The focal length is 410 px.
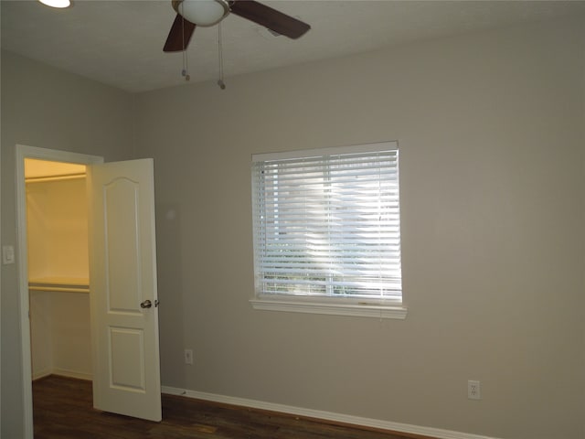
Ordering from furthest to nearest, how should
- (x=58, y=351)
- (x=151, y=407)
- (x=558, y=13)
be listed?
(x=58, y=351), (x=151, y=407), (x=558, y=13)

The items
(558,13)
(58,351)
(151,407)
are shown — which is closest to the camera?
(558,13)

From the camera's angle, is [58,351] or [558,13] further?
[58,351]

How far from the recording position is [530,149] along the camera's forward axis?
265cm

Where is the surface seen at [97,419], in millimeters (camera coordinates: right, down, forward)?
(-1614, 1652, 3369)

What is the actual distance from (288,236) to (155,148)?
5.18 feet

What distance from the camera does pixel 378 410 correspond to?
3039 millimetres

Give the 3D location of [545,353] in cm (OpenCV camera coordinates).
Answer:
(163, 86, 263)

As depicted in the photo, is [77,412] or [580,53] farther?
[77,412]

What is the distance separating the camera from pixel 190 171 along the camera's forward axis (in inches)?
145

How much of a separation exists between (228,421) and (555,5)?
364 cm

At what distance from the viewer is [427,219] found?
9.52ft

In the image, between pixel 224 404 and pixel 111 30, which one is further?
pixel 224 404

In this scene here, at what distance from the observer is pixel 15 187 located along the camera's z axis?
2898 mm

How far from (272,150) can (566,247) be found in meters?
2.19

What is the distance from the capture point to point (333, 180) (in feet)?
10.6

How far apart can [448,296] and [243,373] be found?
5.97ft

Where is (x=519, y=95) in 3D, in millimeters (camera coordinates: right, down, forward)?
(1489, -812, 2670)

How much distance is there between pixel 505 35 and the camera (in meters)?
2.70

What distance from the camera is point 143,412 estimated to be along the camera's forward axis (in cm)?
331

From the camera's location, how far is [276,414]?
10.9 feet

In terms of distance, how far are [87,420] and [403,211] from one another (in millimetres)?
3054

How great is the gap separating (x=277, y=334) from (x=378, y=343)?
0.84m
